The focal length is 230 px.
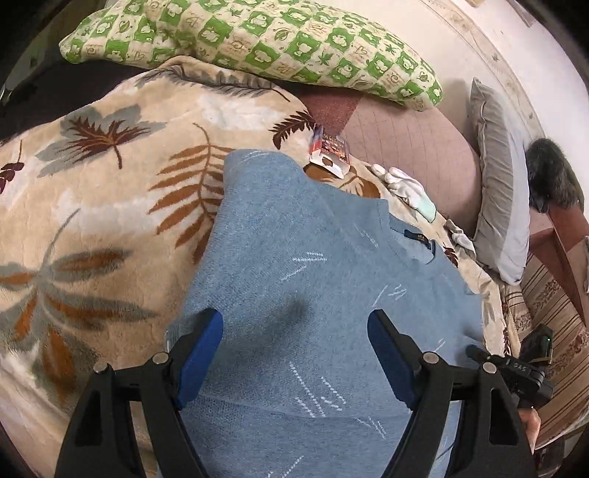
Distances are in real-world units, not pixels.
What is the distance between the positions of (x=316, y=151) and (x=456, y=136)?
0.411 meters

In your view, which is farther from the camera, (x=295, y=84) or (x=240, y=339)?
(x=295, y=84)

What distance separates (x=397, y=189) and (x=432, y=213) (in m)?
0.103

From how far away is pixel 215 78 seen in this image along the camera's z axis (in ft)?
0.822

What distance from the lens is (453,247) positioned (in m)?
0.423

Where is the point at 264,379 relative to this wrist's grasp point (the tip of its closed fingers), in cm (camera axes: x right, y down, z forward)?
(-1.8, 4.5, -0.5)

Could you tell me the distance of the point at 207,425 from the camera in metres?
0.095

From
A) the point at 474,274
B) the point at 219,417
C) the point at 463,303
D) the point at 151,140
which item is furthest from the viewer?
the point at 474,274

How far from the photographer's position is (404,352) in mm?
73

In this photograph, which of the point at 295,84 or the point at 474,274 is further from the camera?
the point at 474,274

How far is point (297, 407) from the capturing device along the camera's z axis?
0.400 feet

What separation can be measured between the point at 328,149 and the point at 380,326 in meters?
0.301

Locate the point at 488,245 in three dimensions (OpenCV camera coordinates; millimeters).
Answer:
(478, -18, 402)

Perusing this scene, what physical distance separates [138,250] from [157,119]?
0.177m

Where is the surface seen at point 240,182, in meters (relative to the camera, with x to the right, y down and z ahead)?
(-0.033, -0.043, 0.131)

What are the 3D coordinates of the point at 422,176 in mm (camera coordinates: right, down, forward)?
(283, -169, 421)

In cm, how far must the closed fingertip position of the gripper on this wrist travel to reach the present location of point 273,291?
2.0

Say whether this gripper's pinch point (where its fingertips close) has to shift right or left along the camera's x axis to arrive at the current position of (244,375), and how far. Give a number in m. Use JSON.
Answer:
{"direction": "left", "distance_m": 0.030}

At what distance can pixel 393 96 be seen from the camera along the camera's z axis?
0.961ft

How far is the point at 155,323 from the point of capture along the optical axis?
0.119 m

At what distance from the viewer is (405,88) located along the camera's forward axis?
0.876 ft

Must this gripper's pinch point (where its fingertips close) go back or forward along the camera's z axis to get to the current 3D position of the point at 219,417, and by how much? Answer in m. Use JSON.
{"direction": "back", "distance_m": 0.029}

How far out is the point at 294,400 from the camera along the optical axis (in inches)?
4.86

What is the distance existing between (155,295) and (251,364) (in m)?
0.077

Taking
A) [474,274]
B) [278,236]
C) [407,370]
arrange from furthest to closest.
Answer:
[474,274] > [278,236] > [407,370]

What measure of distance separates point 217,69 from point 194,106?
86mm
